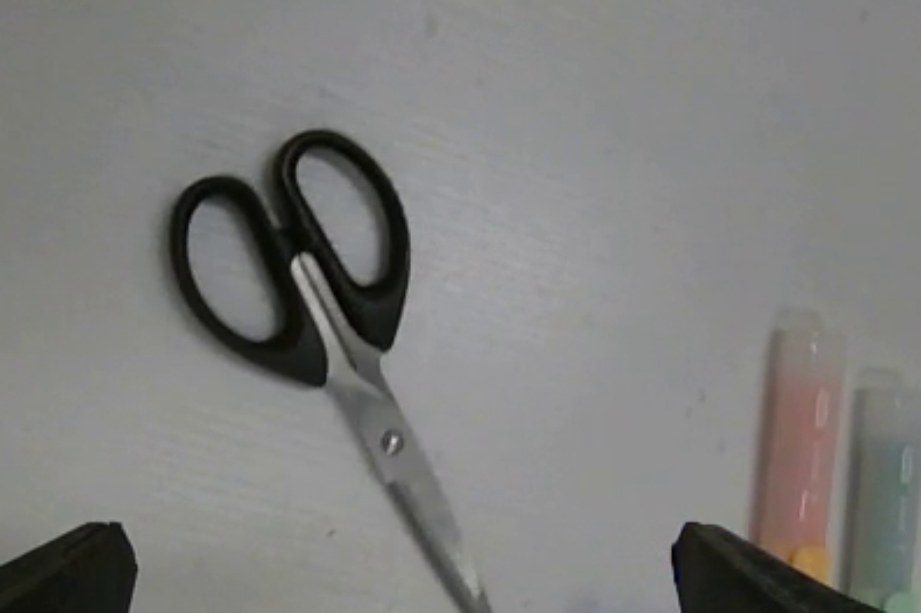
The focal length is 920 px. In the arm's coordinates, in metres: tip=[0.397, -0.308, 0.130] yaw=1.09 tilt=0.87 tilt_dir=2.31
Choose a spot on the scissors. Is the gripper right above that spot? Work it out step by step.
Scissors: pixel (341, 322)
Where the gripper would land: (265, 470)
Offset right in the image ≈ 0.021 m
Offset up in the image ≈ 0.040 m
Image right, in the arm's axes = (cos(yaw), sin(yaw)) = (cos(1.09), sin(1.09)) = (0.462, 0.887)
Image up, in the arm's axes = (-sin(yaw), cos(yaw)) = (-0.887, 0.462)
Move = offset right · image right + offset up · image up = 0.021 · (0.462, 0.887) + 0.040 · (-0.887, 0.462) = (-0.026, 0.037) m
New position = tip + move = (0.397, -0.308) + (-0.026, 0.037) = (0.371, -0.271) m
Length of the move = √((-0.026)² + 0.037²) = 0.045 m
Lined up (within 0.02 m)? 0.045 ≥ 0.02, so no
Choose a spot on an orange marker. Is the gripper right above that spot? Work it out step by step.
Orange marker: pixel (807, 371)
Where the gripper would land: (265, 470)
Offset right in the image ≈ 0.181 m
Offset up in the image ≈ 0.025 m
Image right, in the arm's axes = (cos(yaw), sin(yaw)) = (cos(1.09), sin(1.09)) = (0.462, 0.887)
Image up, in the arm's axes = (-sin(yaw), cos(yaw)) = (-0.887, 0.462)
Move = offset right · image right + offset up · image up = 0.181 · (0.462, 0.887) + 0.025 · (-0.887, 0.462) = (0.061, 0.172) m
New position = tip + move = (0.397, -0.308) + (0.061, 0.172) = (0.458, -0.136) m
Length of the move = √(0.061² + 0.172²) = 0.182 m
Lined up (within 0.02 m)? 0.182 ≥ 0.02, so no
